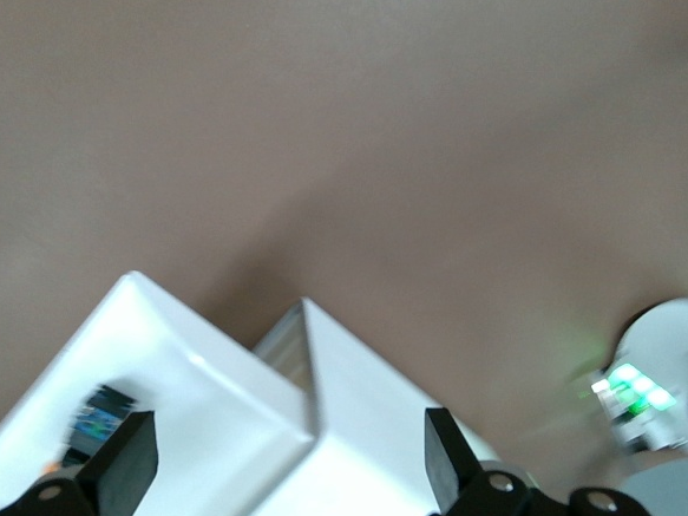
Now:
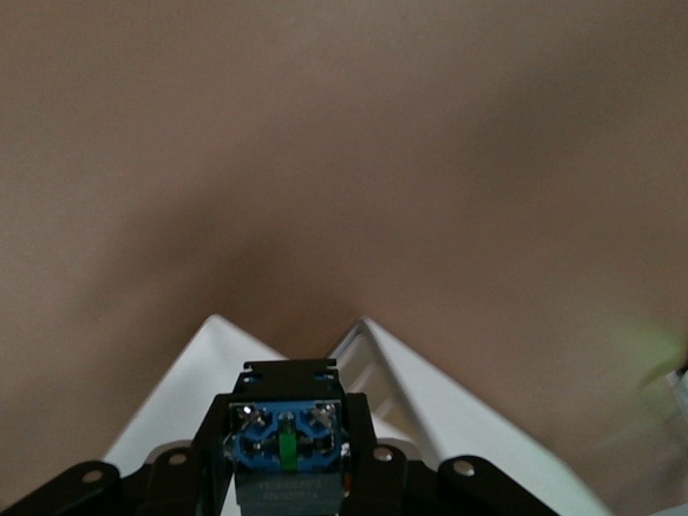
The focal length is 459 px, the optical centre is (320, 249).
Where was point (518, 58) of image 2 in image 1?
[454, 69]
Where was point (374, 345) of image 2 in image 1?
[303, 320]
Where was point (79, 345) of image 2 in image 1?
[47, 304]
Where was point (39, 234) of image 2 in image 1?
[15, 201]
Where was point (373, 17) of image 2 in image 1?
[321, 25]
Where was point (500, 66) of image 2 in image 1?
[438, 76]
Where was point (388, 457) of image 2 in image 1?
on the gripper
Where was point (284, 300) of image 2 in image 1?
[233, 276]
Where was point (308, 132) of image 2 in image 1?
[259, 125]
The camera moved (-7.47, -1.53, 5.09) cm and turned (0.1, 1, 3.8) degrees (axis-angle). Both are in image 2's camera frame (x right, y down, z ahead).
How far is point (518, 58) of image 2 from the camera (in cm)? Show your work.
In image 1: (454, 69)
Lens distortion: small
Without the rotation = (454, 69) rotated by (-0.1, -1, -3.8) degrees = (433, 63)
Shift in x = 433 - 518 = -85 px
Pixels from centre = 433 - 320 = 113 px
Depth = (focal length × move right - pixels from centre × move ahead) / shift = (459 × (-7.47) - 113 × 5.09) / (-85) = (-3428.73 - 575.17) / (-85) = -4003.9 / (-85) = 47.1 cm
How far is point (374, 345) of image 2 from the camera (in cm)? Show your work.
In image 1: (303, 320)
Lens distortion: small
Without the rotation = (303, 320) rotated by (-0.1, -1, -3.8) degrees = (300, 322)
Shift in x = 300 - 374 = -74 px
Pixels from centre = 300 - 320 = -20 px
Depth = (focal length × move right - pixels from centre × move ahead) / shift = (459 × (-7.47) - (-20) × 5.09) / (-74) = (-3428.73 - (-101.8)) / (-74) = -3326.93 / (-74) = 45.0 cm
